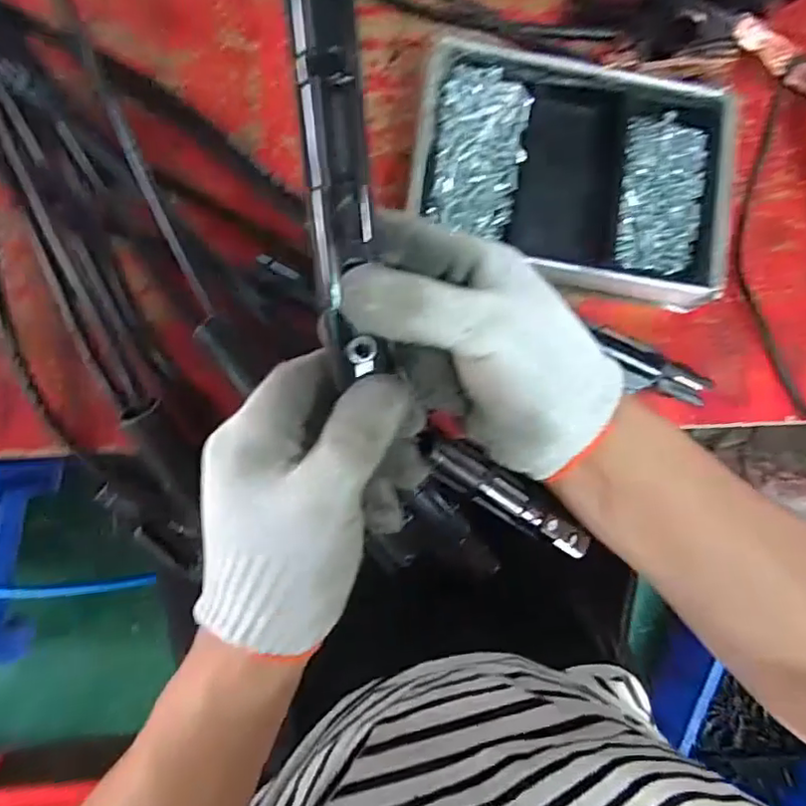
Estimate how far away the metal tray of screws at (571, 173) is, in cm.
43.9
